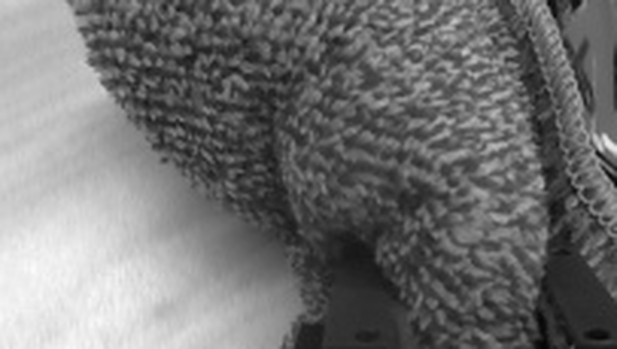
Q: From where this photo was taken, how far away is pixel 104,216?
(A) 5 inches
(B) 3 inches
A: A
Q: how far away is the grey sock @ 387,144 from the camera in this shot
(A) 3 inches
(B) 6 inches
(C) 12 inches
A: A
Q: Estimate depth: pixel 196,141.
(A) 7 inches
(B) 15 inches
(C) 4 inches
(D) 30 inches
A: C
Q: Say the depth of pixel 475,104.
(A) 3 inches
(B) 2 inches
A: A
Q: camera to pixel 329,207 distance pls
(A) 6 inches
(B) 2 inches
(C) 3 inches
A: C
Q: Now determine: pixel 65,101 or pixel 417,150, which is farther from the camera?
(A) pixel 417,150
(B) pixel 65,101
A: B
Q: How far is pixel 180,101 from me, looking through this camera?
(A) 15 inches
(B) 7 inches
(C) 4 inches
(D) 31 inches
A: C
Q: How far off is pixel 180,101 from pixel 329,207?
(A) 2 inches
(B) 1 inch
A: B
